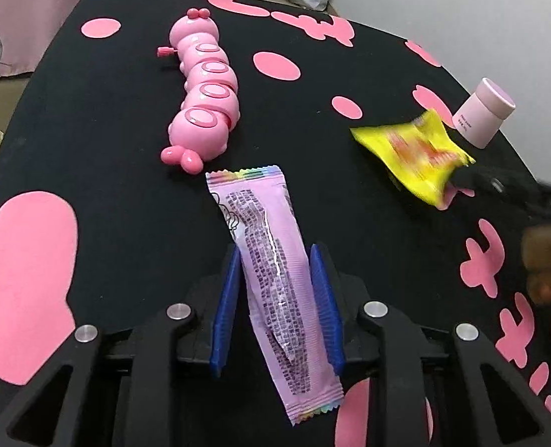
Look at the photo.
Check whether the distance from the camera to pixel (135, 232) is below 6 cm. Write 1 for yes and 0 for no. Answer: 0
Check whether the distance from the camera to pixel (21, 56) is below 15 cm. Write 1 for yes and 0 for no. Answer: 0
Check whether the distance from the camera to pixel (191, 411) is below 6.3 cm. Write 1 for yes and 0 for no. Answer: 0
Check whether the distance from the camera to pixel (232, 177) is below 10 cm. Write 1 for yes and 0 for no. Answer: 0
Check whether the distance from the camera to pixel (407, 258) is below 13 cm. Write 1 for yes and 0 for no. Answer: 0
